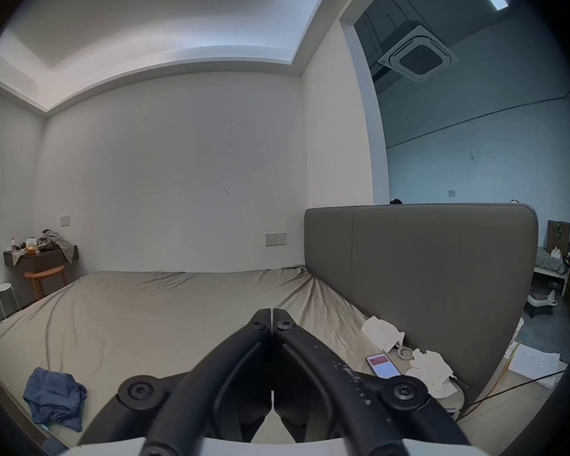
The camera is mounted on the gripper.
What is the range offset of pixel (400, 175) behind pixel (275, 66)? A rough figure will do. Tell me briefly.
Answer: Looks like 12 feet.
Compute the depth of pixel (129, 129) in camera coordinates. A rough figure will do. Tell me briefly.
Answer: Roughly 4 feet.
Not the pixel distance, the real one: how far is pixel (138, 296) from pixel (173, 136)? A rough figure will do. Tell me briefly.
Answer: roughly 4 feet
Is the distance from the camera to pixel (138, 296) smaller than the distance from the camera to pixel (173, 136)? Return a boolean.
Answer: True
